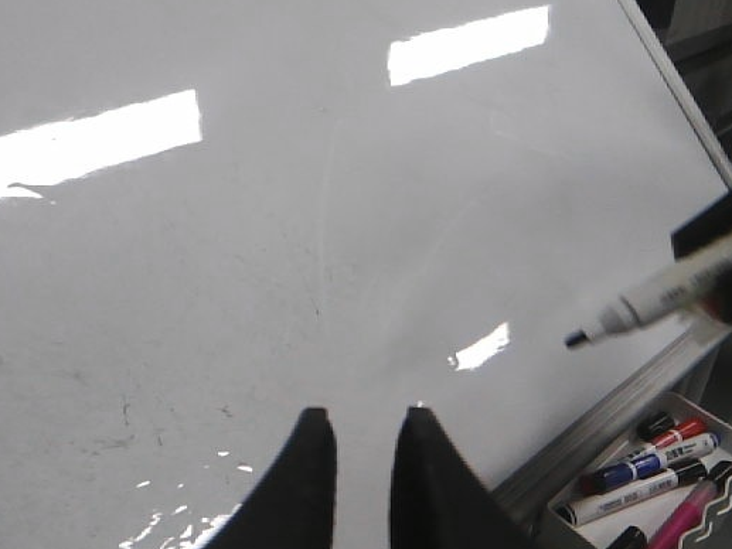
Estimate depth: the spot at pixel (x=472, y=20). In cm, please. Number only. 42.7
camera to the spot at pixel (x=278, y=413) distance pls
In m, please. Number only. 0.275
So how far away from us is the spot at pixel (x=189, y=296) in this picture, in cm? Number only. 27.0
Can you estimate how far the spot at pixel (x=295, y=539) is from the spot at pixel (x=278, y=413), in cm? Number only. 20.3
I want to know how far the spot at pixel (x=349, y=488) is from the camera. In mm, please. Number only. 280
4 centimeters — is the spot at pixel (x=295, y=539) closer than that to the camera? No.
